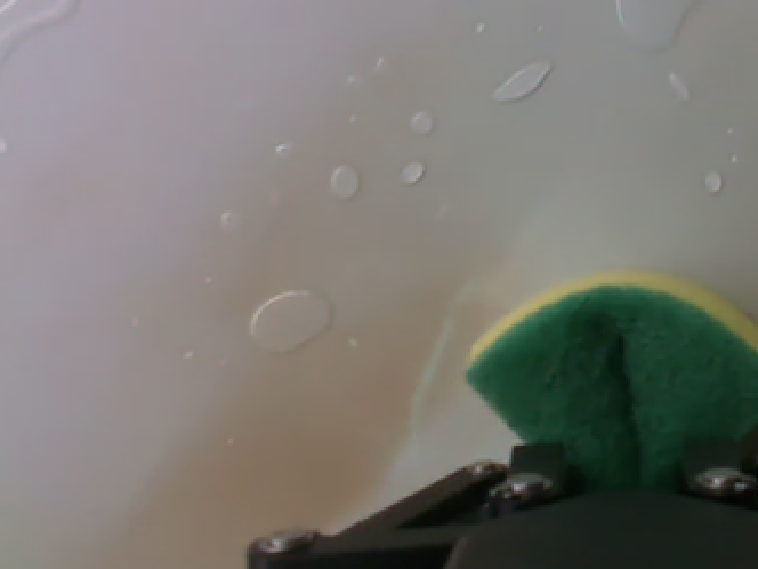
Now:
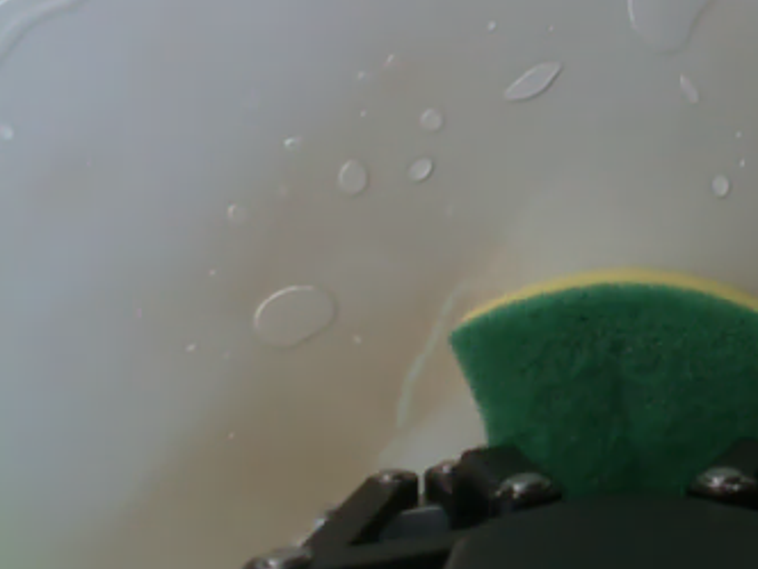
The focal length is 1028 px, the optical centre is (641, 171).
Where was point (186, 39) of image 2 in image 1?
[176, 48]
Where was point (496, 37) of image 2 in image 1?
[484, 39]
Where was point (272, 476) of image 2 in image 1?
[271, 481]
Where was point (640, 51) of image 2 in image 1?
[629, 50]
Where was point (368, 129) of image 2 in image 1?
[359, 133]
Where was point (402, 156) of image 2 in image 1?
[394, 160]
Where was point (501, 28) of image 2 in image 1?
[489, 30]
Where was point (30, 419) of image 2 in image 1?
[31, 429]
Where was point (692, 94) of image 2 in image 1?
[682, 92]
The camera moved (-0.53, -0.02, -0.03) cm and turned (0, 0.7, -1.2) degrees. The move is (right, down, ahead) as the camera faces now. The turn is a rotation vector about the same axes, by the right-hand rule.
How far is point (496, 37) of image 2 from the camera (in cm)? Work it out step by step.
Match in image 1: (484, 39)
Lens distortion: small
With the camera's turn undone = (484, 39) rotated by (0, -0.7, 1.2) degrees = (474, 35)
Shift in x = 474 - 496 = -22 px
Pixels from centre = 474 - 641 = -167 px
Depth = (focal length * move right - pixels from centre * move ahead) / shift = (1028 * (-0.53) - (-167) * (-0.03)) / (-22) = (-544.84 - 5.01) / (-22) = -549.85 / (-22) = 25.0 cm
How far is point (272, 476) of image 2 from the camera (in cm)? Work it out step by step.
Match in image 1: (271, 481)
Lens distortion: small
With the camera's turn undone = (271, 481) rotated by (0, -0.7, 1.2) degrees = (250, 474)
Shift in x = 250 - 272 = -22 px
Pixels from centre = 250 - 641 = -391 px
Depth = (focal length * move right - pixels from centre * move ahead) / shift = (1028 * (-0.53) - (-391) * (-0.03)) / (-22) = (-544.84 - 11.73) / (-22) = -556.57 / (-22) = 25.3 cm
